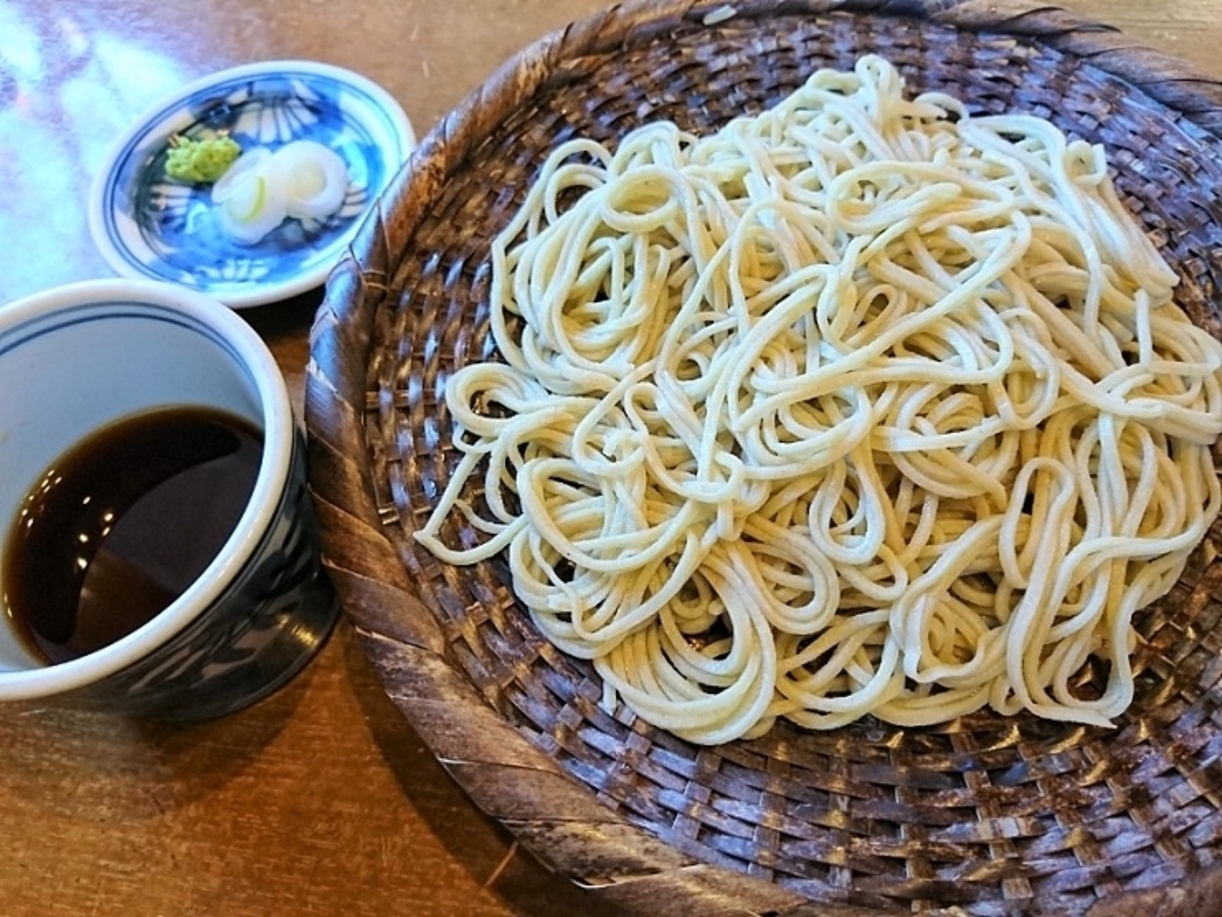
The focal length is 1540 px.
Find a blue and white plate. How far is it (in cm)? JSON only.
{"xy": [251, 118], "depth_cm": 45.1}
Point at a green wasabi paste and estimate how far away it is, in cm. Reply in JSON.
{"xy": [200, 159], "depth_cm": 43.6}
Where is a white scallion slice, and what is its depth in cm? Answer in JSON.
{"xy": [311, 179], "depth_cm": 42.9}
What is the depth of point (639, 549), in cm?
34.8
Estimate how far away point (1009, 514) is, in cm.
35.0
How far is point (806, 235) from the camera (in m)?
0.370
